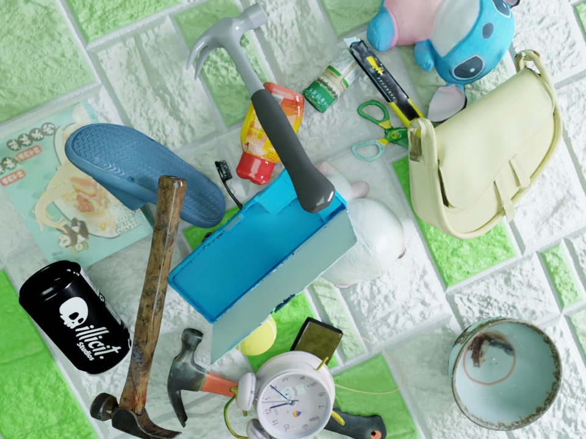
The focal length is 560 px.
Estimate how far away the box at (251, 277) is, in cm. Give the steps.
Edges: (199, 312), (336, 192)
True size: about 22.4 cm
Apparent size = sqrt((336 - 199)^2 + (312 - 192)^2) = 182 px
Depth = focal length * true size / apparent size = 560 * 22.4 / 182 = 68.9 cm
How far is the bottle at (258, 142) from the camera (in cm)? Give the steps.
Edges: (286, 88), (249, 180)
True size: about 13.6 cm
Apparent size = sqrt((286 - 249)^2 + (180 - 88)^2) = 99 px
Depth = focal length * true size / apparent size = 560 * 13.6 / 99 = 76.9 cm
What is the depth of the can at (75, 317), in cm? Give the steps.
Edges: (39, 269), (114, 367)
True size: about 15.9 cm
Apparent size = sqrt((114 - 39)^2 + (367 - 269)^2) = 123 px
Depth = focal length * true size / apparent size = 560 * 15.9 / 123 = 72.4 cm
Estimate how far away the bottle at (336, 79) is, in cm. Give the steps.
Edges: (362, 40), (311, 105)
True size: about 11.3 cm
Apparent size = sqrt((362 - 311)^2 + (105 - 40)^2) = 83 px
Depth = focal length * true size / apparent size = 560 * 11.3 / 83 = 76.2 cm
